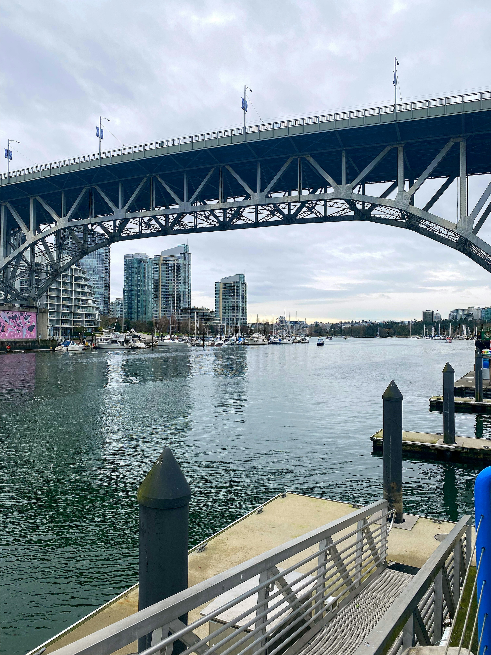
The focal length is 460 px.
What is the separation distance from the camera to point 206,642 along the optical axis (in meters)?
2.80

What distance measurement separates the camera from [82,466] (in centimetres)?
1558

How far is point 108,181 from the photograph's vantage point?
41812mm

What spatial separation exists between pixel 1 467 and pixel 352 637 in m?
14.3

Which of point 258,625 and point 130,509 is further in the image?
point 130,509

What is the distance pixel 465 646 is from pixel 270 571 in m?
1.80

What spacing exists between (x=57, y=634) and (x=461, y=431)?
2036 centimetres

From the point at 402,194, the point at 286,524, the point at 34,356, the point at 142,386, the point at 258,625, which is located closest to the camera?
the point at 258,625

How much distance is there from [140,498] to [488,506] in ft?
7.37

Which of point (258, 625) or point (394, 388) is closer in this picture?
point (258, 625)

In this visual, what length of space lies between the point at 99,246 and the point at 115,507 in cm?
3602

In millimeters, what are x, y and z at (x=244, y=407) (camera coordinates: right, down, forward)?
(-93, 5029, 29031)

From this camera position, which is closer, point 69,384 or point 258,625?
point 258,625

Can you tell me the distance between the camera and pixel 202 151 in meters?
35.5

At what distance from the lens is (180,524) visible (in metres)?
3.26

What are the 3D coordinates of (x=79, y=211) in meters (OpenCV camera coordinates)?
(-18.30, -12.82, 50.59)

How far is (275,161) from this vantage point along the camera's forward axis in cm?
3716

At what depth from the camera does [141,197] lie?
165ft

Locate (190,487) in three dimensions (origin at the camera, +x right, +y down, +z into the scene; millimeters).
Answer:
(-1720, 5039, 14492)

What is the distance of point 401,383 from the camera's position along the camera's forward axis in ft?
143

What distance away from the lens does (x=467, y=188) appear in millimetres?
28000

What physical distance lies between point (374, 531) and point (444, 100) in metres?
28.7

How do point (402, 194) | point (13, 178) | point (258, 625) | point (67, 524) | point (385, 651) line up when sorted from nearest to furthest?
point (385, 651), point (258, 625), point (67, 524), point (402, 194), point (13, 178)
